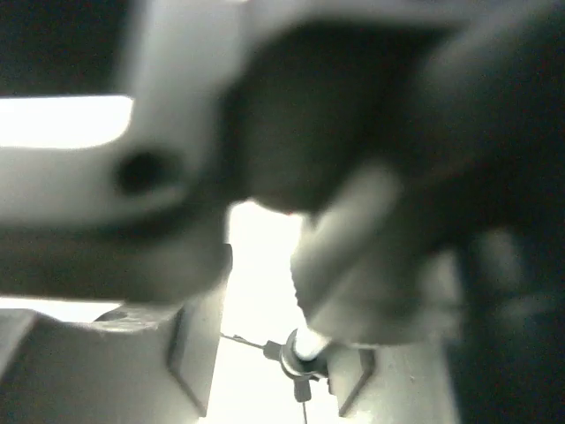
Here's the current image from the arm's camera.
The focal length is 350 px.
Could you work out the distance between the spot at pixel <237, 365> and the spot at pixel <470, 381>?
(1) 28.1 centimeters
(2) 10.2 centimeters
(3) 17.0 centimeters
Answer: (1) 28.1 centimeters
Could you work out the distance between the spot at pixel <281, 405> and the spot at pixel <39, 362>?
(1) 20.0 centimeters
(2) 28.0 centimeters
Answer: (2) 28.0 centimeters
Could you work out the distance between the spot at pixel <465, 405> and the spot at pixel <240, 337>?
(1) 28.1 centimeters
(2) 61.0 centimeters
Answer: (1) 28.1 centimeters
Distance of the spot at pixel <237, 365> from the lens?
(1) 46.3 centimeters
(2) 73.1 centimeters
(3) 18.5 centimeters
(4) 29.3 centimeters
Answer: (4) 29.3 centimeters
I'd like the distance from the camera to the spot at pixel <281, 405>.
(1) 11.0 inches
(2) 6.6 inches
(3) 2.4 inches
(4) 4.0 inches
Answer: (1) 11.0 inches
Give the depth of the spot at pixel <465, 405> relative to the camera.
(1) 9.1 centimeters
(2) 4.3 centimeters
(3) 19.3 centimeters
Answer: (2) 4.3 centimeters
